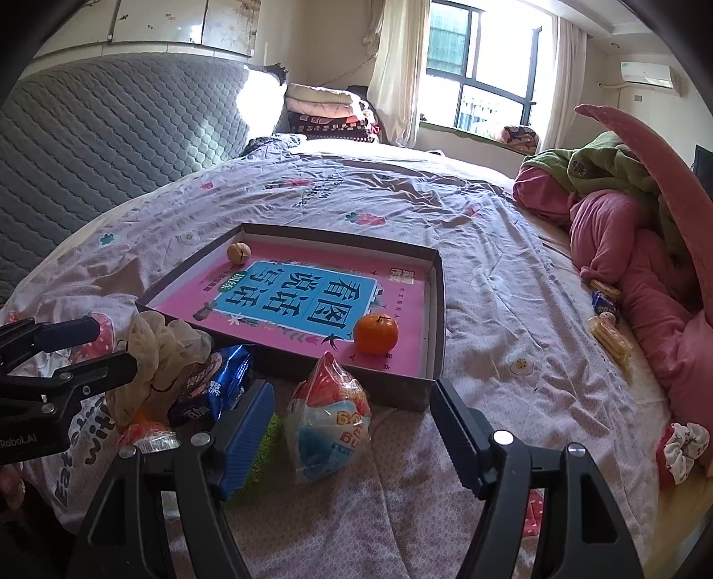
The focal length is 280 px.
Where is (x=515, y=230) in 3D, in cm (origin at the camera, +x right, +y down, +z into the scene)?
(34.4, -17.3, 49.1)

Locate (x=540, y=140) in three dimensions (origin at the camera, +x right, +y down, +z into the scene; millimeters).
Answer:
(1904, -1754, 1884)

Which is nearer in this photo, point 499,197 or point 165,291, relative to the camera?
point 165,291

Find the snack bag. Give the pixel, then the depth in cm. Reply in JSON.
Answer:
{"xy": [327, 419], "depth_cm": 13.6}

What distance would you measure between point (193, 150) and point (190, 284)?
893 millimetres

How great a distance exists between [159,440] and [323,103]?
2.000 meters

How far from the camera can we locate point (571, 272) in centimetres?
44.5

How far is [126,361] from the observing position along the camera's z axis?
109 millimetres

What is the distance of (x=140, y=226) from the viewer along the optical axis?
42.2 cm

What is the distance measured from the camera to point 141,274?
0.302 meters

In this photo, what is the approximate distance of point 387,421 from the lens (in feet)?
0.614

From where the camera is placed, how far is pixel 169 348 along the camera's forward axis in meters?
0.148

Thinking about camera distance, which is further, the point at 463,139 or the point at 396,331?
the point at 463,139

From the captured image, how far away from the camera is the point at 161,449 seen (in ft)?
0.363

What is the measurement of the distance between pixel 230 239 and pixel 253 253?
1.84 inches

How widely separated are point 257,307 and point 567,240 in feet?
2.647

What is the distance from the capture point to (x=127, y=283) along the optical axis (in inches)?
11.56

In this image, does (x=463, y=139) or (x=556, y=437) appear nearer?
(x=556, y=437)

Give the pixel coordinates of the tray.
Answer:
(439, 311)
